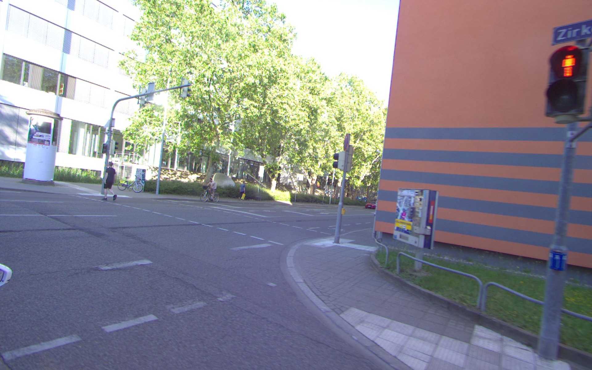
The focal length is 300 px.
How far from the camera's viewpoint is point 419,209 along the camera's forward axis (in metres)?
5.52

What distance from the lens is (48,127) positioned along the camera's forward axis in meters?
17.5

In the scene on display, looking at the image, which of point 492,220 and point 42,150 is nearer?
point 492,220

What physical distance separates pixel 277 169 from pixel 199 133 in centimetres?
1080

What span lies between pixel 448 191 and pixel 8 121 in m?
32.2

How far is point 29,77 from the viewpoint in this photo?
996 inches

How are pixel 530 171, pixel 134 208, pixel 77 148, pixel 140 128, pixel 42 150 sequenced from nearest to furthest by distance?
pixel 530 171 < pixel 134 208 < pixel 42 150 < pixel 140 128 < pixel 77 148

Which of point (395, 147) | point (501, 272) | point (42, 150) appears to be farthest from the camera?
point (42, 150)

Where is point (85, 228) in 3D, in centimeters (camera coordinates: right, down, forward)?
(-517, 83, 743)

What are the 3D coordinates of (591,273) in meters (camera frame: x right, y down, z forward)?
(6.22, 1.62, 6.42)

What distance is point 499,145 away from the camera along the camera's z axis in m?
7.20

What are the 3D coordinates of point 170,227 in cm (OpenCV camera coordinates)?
(-385, 98, 924)

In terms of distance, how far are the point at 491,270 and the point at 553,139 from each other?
3.10m

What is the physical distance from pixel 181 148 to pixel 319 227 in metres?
15.2

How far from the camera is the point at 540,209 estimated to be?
675cm

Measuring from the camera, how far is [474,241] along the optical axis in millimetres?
7370

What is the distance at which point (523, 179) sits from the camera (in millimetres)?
6952

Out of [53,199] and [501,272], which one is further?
[53,199]

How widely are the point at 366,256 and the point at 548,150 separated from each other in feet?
15.4

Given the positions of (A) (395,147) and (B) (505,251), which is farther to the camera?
(A) (395,147)

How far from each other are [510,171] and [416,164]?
6.82 feet

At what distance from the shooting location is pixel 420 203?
550 cm

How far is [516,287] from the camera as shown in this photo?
18.2 feet
